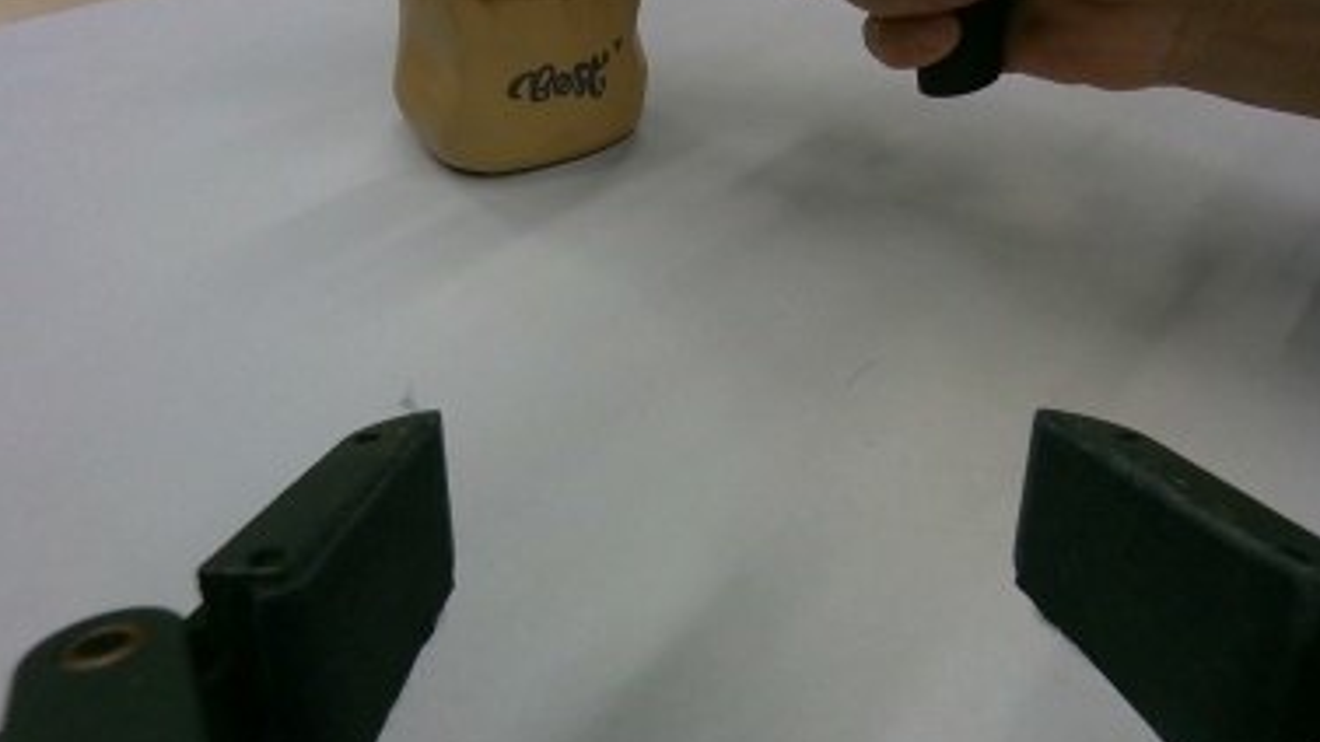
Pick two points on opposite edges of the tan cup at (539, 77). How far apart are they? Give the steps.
Actual size ≈ 8.1 cm
Edge pixels: (393, 77), (645, 77)
Size in the image = 645 - 393 = 252 px
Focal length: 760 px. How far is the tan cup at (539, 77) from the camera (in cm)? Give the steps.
Depth = focal length * actual size / size in the image = 760 * 8.1 / 252 = 24.4 cm
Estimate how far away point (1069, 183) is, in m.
0.28
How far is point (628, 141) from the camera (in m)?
0.27
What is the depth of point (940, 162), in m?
0.28
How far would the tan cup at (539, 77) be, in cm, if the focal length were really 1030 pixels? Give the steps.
Depth = focal length * actual size / size in the image = 1030 * 8.1 / 252 = 33.1 cm
